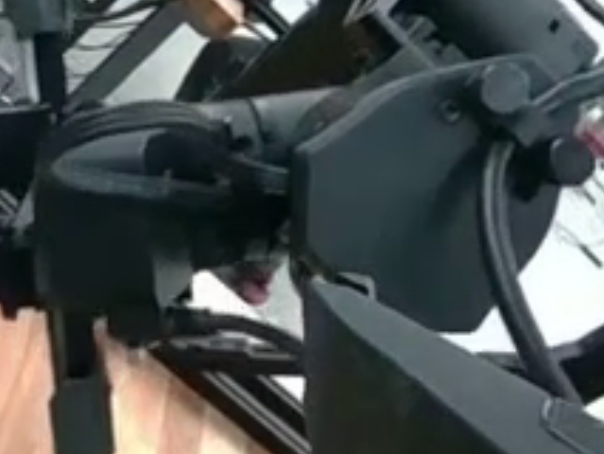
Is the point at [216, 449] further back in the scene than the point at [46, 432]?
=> Yes
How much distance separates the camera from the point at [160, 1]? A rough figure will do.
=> Around 1.75 meters.
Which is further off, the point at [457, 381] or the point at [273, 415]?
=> The point at [273, 415] lies farther out.
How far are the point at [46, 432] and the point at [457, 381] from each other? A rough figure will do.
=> It's about 0.61 meters.
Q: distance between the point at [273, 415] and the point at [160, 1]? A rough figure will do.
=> Close to 1.09 meters.
